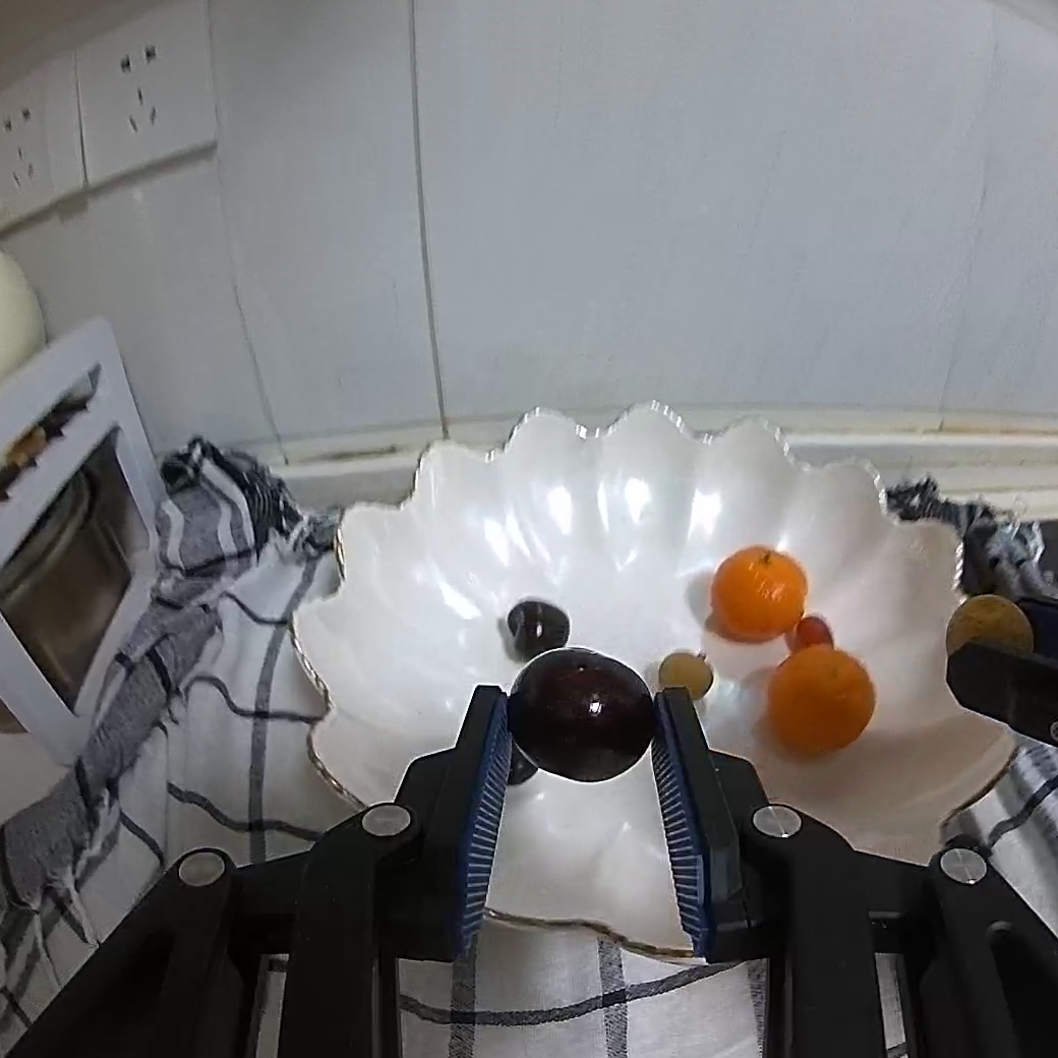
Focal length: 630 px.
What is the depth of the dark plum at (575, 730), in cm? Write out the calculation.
True size ≈ 2.4 cm
Endpoints: (559, 774), (604, 656)
Size in the image = √((604 - 559)² + (774 - 656)²) = 126 px
Depth = focal length × true size / size in the image = 630 × 2.4 / 126 = 12.0 cm
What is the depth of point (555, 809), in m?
0.224
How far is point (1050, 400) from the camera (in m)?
0.388
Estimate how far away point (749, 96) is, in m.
0.253
